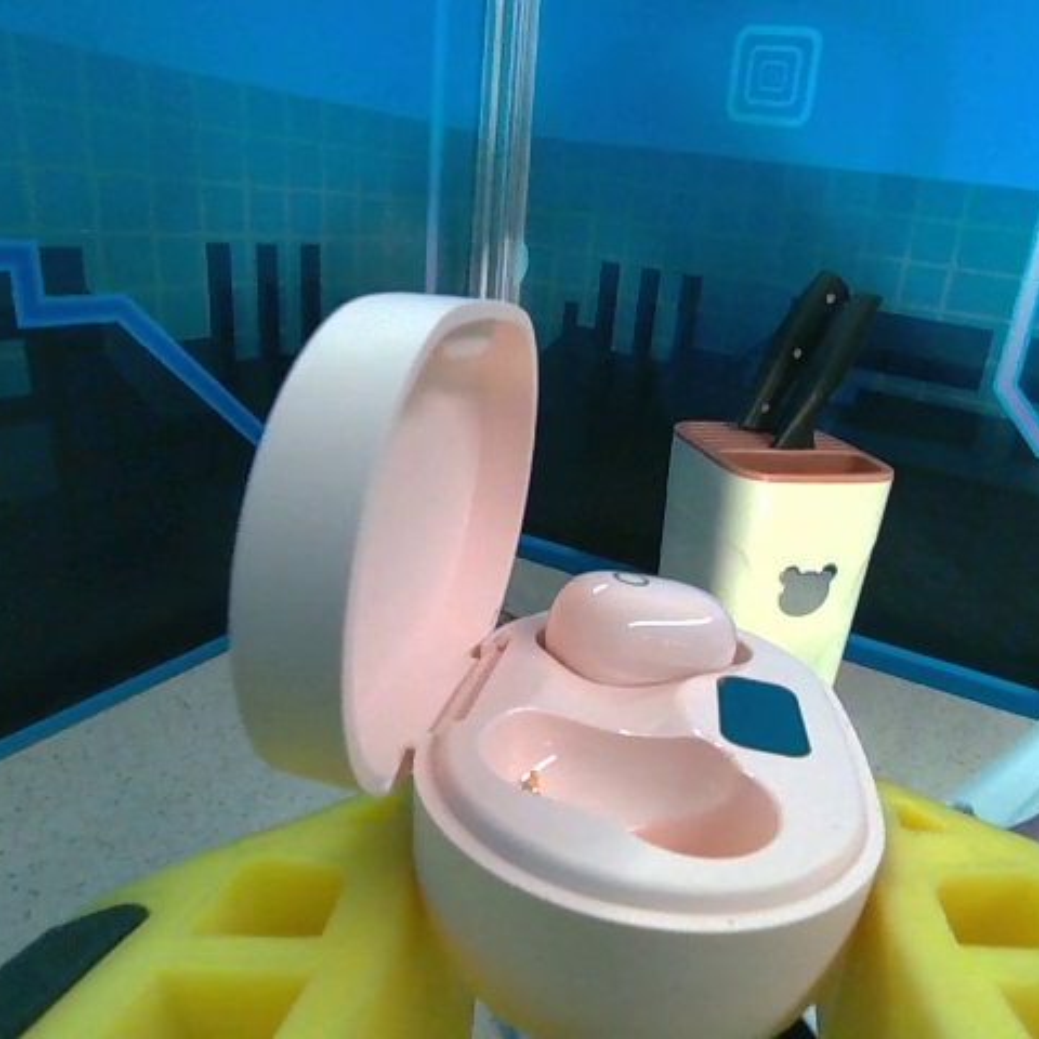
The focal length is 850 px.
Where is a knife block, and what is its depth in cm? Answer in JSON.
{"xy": [771, 529], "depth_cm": 55.6}
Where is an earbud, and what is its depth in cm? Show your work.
Location: (622, 628)
Opposite edges: (546, 628), (734, 628)
Size in the image = 734 - 546 = 188 px
True size ~ 2.0 cm
Depth = focal length * true size / size in the image = 850 * 2.0 / 188 = 9.0 cm
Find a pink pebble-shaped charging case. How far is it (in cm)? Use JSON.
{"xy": [665, 910], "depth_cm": 5.4}
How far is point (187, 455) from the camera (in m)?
0.614
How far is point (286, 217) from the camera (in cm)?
63.9
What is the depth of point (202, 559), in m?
0.650
